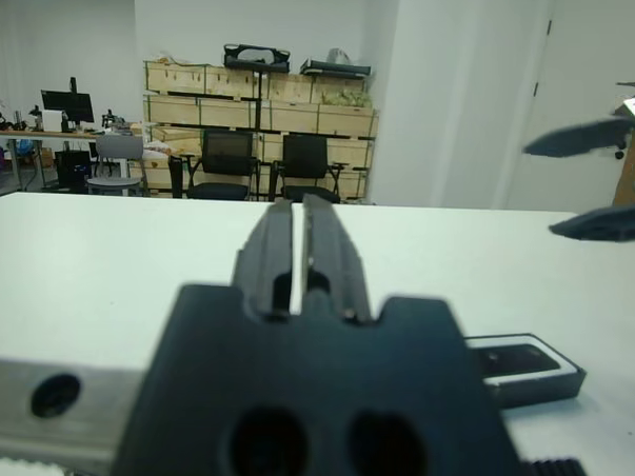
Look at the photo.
**Could you tell me how far apart the surface at (430, 22) and the surface at (366, 142) really are (centimeters)? No need to be exact. Reply in plain English.**
108 centimeters or so.

**Between the surface at (480, 174) and the surface at (457, 170), how far is it (centimeters)? No need to be exact. Reply in plain English.**
Straight line: 22 centimeters.

**Please report the distance between the lens and the surface at (457, 170). (Unit: centimeters) No need to be exact. Reply in plain English.**
That's 298 centimeters.

**How far away from the viewer does the surface at (480, 174) sit (centimeters)? No need to be exact. Reply in plain English.**
Maybe 299 centimeters.

